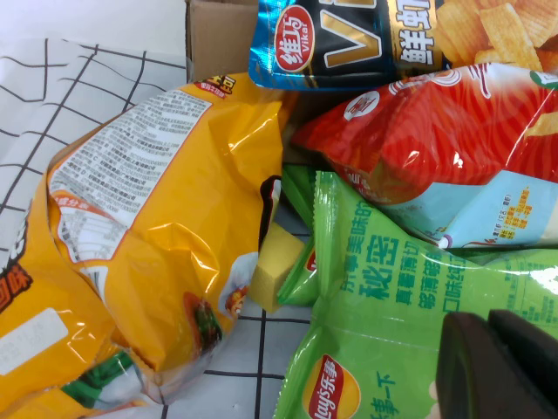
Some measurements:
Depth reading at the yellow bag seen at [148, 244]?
9.0 inches
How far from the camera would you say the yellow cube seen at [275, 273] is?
12.3 inches
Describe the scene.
Several colourful, shiny snack bags lie close together on a white surface with dark grid lines. A yellow block sits among them, and something brown and cardboard-like is behind. Dark gripper fingers show at the lower right.
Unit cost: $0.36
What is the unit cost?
The unit cost is $0.36.
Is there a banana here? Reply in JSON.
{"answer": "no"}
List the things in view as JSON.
["orange-yellow packaging", "green snack bag", "red and light blue bag", "dark blue snack bag", "yellow block", "brown cardboard-like object", "white cloth with dark grid lines", "dark gripper fingers"]
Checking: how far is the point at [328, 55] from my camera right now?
11.1 inches
